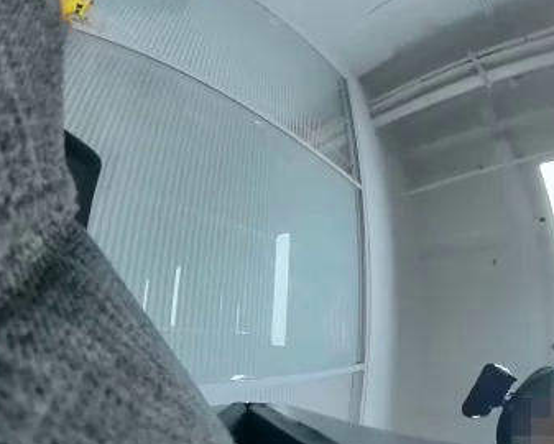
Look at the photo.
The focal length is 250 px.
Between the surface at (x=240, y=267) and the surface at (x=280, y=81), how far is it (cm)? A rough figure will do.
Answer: About 108 centimeters apart.
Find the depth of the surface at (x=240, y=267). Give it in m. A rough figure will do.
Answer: The camera is 0.85 meters from the surface at (x=240, y=267).
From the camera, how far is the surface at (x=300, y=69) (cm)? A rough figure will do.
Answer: Its depth is about 157 centimeters.
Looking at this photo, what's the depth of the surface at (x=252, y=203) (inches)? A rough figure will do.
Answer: Depth: 38 inches.
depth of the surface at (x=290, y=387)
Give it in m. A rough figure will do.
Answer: 0.84 meters.
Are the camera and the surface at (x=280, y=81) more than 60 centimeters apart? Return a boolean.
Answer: True
